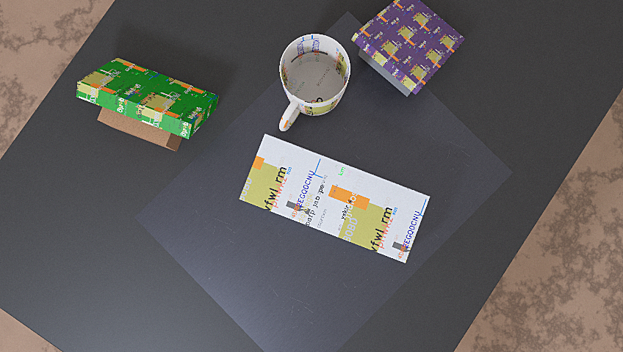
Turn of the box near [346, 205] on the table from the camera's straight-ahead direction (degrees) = 69
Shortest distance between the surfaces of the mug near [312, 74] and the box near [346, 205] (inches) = 0.5
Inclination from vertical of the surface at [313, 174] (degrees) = 90
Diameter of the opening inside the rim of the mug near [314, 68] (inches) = 3.5
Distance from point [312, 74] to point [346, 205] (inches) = 8.5
